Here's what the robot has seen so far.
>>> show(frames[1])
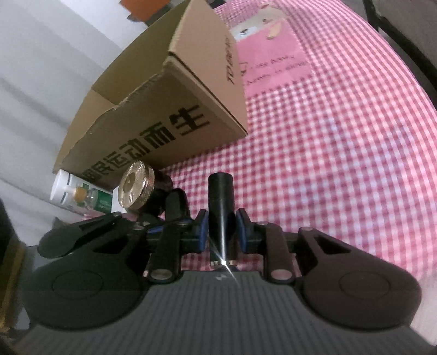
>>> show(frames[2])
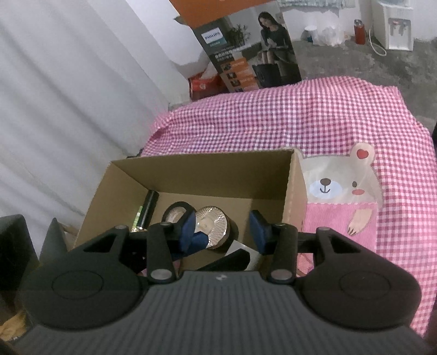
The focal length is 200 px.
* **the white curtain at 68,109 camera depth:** 92.9 centimeters
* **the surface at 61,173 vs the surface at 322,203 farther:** the surface at 61,173
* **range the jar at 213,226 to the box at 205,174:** 7.2 centimeters
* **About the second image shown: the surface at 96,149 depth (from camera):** 114.8 centimeters
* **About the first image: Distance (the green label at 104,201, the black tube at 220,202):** 19.4 centimeters
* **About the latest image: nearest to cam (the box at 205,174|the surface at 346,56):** the box at 205,174
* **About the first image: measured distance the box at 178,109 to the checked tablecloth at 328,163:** 12.7 centimeters
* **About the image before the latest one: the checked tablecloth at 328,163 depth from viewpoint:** 14.3 centimeters
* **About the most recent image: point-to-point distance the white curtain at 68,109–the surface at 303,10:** 172.3 centimeters
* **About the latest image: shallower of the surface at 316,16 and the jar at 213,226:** the jar at 213,226
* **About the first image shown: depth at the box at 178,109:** 15.8 centimeters
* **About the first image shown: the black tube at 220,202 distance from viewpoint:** 13.6 centimeters
